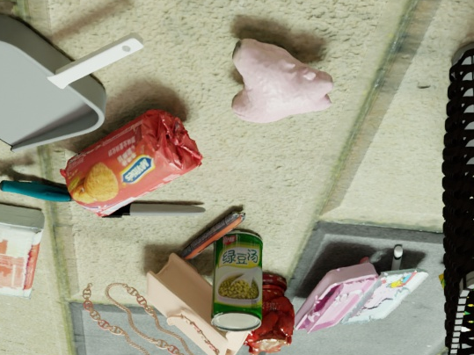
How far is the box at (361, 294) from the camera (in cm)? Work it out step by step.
Opposite edges: (305, 300), (427, 277)
Real span ≈ 18.1 cm
Span in pixels = √((427 − 305)² + (300 − 277)²) = 124 px
Focal length ≈ 810 px
Depth = focal length × real span ÷ span in pixels = 810 × 18.1 ÷ 124 = 118.2 cm
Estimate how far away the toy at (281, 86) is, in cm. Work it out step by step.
Opposite edges: (231, 102), (331, 102)
Real span ≈ 9.2 cm
Span in pixels = 331 − 231 = 100 px
Depth = focal length × real span ÷ span in pixels = 810 × 9.2 ÷ 100 = 74.5 cm
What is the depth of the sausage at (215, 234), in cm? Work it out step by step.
Opposite edges: (180, 257), (243, 210)
Real span ≈ 10.3 cm
Span in pixels = √((243 − 180)² + (257 − 210)²) = 79 px
Depth = focal length × real span ÷ span in pixels = 810 × 10.3 ÷ 79 = 105.6 cm
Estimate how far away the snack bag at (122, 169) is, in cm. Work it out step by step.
Opposite edges: (69, 194), (187, 131)
Real span ≈ 14.3 cm
Span in pixels = √((187 − 69)² + (194 − 131)²) = 134 px
Depth = focal length × real span ÷ span in pixels = 810 × 14.3 ÷ 134 = 86.4 cm
